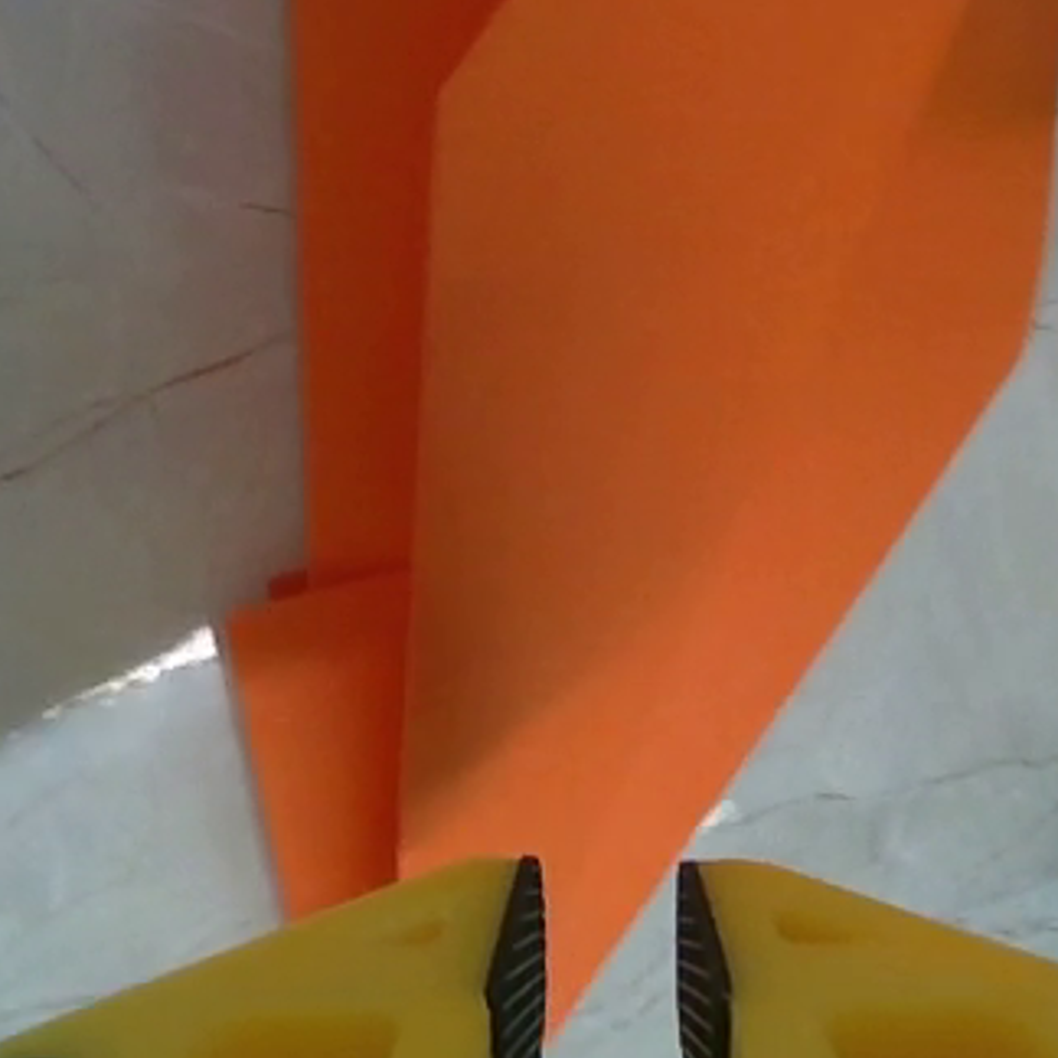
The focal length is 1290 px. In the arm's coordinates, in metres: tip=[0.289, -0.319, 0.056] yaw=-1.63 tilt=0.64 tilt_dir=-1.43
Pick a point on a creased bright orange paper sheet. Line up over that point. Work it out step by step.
Creased bright orange paper sheet: pixel (729, 191)
Going straight down, the gripper lands at: (381, 712)
Offset right in the picture ≈ 0.039 m
Offset up in the picture ≈ 0.045 m
Picture right, in the arm's axes = (cos(yaw), sin(yaw)) = (cos(-1.63), sin(-1.63)) = (-0.059, -0.998)
Picture up, in the arm's axes = (-sin(yaw), cos(yaw)) = (0.998, -0.059)
Move = offset right × picture right + offset up × picture up = 0.039 × (-0.059, -0.998) + 0.045 × (0.998, -0.059) = (0.043, -0.042) m
New position = tip + move = (0.289, -0.319) + (0.043, -0.042) = (0.332, -0.361) m
Distance to move = √(0.043² + (-0.042)²) = 0.060 m
Lined up before moving (within 0.02 m)? 0.060 ≥ 0.02, so no
